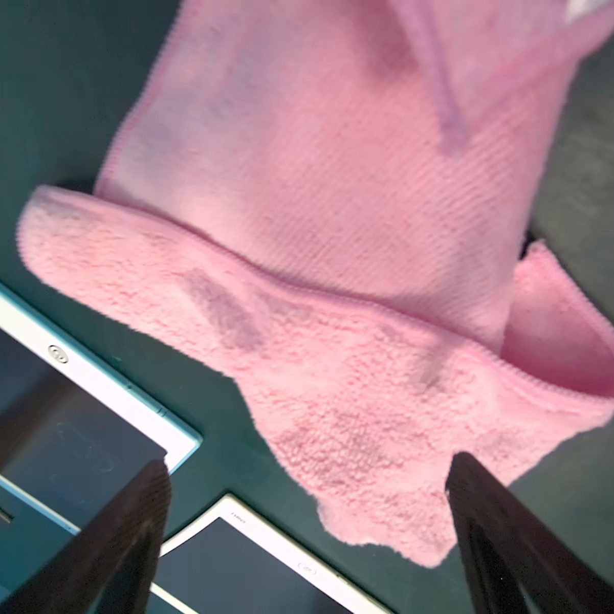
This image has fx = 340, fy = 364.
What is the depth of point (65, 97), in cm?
12.4
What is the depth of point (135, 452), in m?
0.228
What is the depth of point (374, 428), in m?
0.130
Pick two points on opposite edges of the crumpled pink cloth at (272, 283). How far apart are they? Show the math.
True size ~ 18.8 cm
Edge pixels: (46, 283), (574, 283)
Size in pixels = 574 - 46 = 528 px
